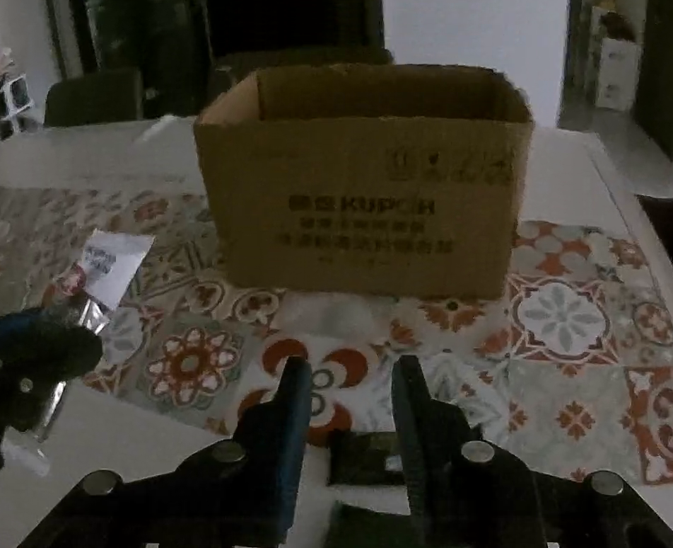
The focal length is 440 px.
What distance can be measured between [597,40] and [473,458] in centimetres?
378.8

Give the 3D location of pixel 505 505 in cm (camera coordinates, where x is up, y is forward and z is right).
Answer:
(-3.9, 6.1, 2.7)

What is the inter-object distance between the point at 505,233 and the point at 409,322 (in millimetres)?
98

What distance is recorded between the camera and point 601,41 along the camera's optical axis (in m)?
2.526

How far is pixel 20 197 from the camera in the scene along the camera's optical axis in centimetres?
59.1

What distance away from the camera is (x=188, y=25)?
149.5cm

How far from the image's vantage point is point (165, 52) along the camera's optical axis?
1.601 m

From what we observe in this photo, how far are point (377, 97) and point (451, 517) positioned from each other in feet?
1.228

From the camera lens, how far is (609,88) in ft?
8.833

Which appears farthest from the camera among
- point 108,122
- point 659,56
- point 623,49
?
point 623,49

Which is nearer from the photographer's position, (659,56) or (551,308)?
(551,308)

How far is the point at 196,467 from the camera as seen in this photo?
0.248 ft

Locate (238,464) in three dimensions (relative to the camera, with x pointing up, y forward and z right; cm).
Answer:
(-3.7, 7.7, -1.9)

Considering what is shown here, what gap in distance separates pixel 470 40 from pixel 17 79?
2.103 m

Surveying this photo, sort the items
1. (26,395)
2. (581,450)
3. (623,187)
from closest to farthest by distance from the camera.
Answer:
1. (26,395)
2. (581,450)
3. (623,187)

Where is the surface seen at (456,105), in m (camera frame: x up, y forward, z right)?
(0.154, 0.367, 0.109)

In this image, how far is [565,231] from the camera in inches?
15.63

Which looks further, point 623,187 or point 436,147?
point 623,187

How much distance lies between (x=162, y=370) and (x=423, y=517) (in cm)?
27.9

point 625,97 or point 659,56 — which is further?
point 625,97

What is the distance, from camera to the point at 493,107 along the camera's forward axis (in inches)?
13.85

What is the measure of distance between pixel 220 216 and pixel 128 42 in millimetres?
1835

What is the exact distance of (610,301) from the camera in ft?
1.040
